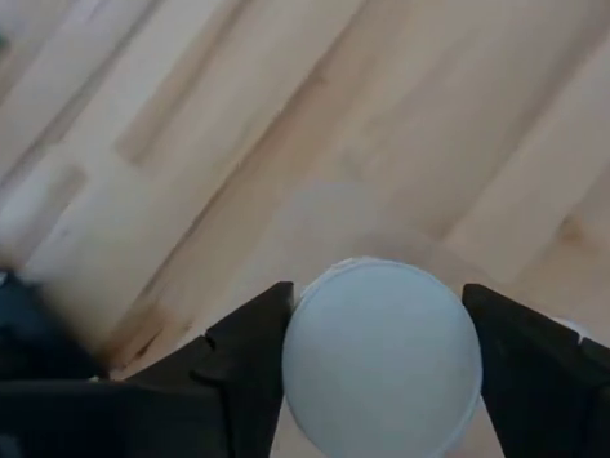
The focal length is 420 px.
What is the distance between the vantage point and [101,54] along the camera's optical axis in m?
0.337

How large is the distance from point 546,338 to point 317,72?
0.255 m

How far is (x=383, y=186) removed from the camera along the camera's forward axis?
0.267 metres

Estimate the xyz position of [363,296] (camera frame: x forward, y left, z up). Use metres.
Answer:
(0.092, -0.013, -0.015)

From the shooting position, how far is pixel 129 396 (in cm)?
3.9

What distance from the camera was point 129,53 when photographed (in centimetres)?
33.0

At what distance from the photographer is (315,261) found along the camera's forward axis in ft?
0.899

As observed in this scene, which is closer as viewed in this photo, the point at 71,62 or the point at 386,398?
the point at 386,398

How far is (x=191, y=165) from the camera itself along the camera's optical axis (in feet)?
1.004

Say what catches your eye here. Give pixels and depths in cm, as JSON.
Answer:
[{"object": "white cap", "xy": [379, 358], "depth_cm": 8.9}]

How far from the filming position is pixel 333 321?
0.300ft

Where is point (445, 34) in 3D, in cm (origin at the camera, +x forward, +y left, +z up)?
(26.7, -9.3, 12.8)

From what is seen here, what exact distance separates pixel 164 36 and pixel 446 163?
9.03 inches

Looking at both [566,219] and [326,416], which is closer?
[326,416]

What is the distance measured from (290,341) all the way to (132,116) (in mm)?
284

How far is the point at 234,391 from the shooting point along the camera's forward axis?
0.063m

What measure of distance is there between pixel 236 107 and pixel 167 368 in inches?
10.28

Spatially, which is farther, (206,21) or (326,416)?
(206,21)
